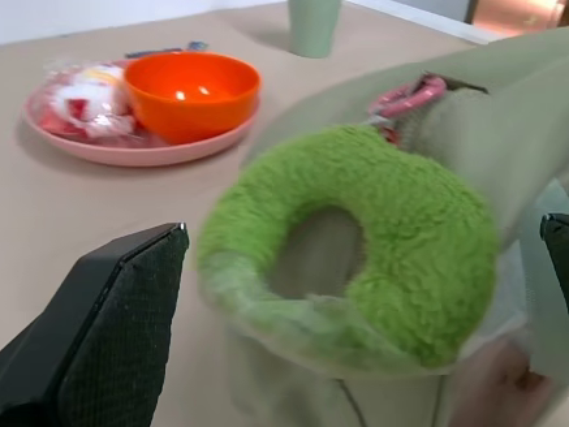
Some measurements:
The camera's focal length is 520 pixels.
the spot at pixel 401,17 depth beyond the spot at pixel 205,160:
42.3 cm
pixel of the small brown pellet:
Not in the image
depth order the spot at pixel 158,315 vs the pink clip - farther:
The pink clip
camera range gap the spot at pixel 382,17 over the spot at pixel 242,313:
74.1 cm
